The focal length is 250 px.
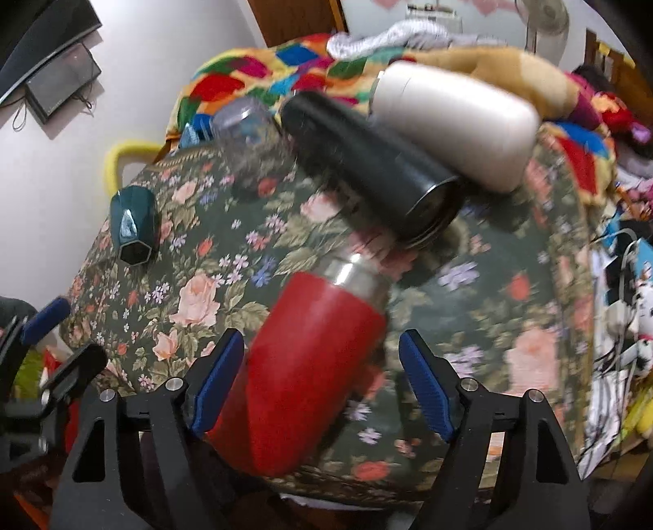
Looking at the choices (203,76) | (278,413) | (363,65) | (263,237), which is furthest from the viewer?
(203,76)

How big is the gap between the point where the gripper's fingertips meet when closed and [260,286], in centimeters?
8.7

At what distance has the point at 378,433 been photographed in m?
0.129

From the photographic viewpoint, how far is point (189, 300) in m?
0.214

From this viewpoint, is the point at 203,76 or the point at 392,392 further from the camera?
the point at 203,76

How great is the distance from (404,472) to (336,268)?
0.445 ft

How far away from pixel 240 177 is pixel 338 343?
0.207 m

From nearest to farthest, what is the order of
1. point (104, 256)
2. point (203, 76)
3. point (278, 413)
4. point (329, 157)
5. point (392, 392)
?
point (278, 413) → point (392, 392) → point (329, 157) → point (104, 256) → point (203, 76)

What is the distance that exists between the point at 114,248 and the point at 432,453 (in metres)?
0.361

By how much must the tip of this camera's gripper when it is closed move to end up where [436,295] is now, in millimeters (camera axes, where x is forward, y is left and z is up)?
(28, -79, 19)

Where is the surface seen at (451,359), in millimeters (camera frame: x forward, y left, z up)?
(136, -85, -57)

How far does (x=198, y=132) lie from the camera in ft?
1.727

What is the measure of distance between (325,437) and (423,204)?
0.155m

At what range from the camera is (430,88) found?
14.1 centimetres

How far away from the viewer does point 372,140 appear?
0.153 metres

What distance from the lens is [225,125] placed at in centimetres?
19.1

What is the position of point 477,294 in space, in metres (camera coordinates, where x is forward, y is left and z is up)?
(0.148, -0.109, -0.017)

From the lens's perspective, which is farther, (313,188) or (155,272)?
(155,272)

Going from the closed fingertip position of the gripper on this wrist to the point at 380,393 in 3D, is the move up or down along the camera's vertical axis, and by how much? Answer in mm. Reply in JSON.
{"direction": "down", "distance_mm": 41}

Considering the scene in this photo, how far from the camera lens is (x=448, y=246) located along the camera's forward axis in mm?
169

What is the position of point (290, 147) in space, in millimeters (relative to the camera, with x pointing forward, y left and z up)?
(253, 30, 134)

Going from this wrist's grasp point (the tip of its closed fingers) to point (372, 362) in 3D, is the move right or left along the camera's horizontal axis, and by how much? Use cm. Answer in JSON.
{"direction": "right", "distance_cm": 3.3}

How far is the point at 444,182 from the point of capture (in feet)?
0.400

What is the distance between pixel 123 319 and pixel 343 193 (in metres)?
0.293

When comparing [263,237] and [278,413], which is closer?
[278,413]

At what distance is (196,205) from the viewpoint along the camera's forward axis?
277 millimetres

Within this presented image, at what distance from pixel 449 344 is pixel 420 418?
0.051m
